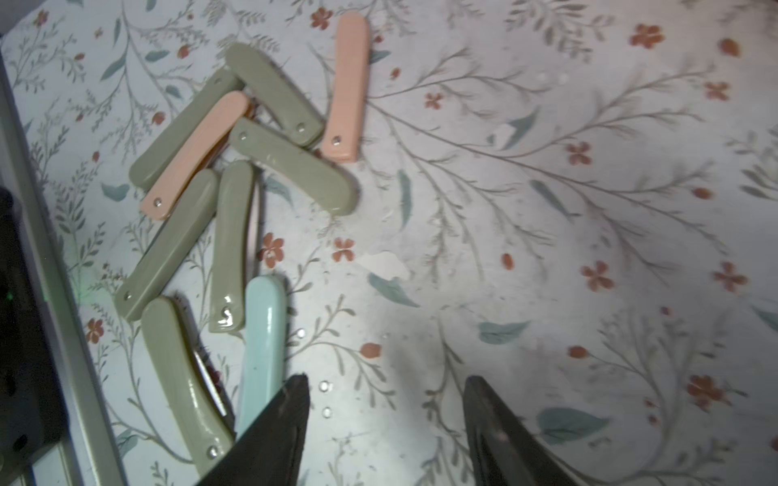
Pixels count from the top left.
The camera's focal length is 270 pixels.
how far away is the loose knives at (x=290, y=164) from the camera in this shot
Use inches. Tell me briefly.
It's 6.7 inches away.
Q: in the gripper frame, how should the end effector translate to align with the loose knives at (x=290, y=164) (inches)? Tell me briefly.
2.4 inches to the left and 2.0 inches up.
